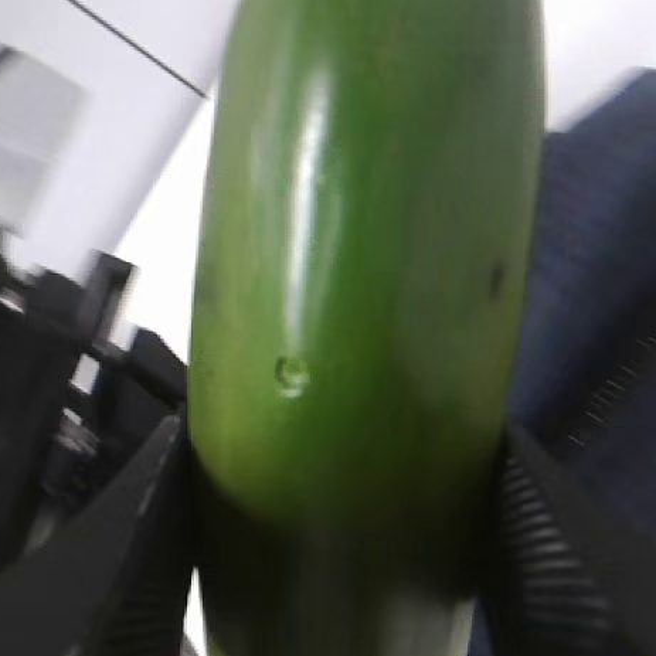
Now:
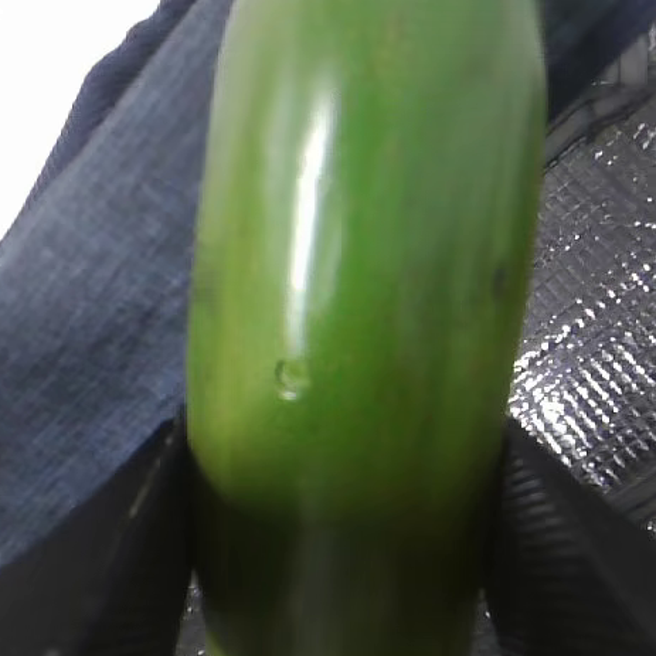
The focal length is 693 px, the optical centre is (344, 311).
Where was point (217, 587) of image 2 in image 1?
on the gripper
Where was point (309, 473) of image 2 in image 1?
moved
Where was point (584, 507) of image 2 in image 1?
on the gripper
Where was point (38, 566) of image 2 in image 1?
on the gripper
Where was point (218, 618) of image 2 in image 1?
on the gripper
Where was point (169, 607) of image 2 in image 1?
on the gripper
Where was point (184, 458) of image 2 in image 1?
on the gripper
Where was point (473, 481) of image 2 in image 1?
on the gripper
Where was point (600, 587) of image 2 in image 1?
on the gripper
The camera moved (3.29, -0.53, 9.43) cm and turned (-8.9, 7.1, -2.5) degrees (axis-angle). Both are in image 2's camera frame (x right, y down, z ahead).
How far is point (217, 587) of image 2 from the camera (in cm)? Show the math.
In image 1: it moves with the camera, so can't triangulate
Estimated depth ≈ 9.9 cm
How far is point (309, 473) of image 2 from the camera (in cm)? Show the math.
In image 1: it moved, so can't triangulate
Estimated depth ≈ 8.5 cm
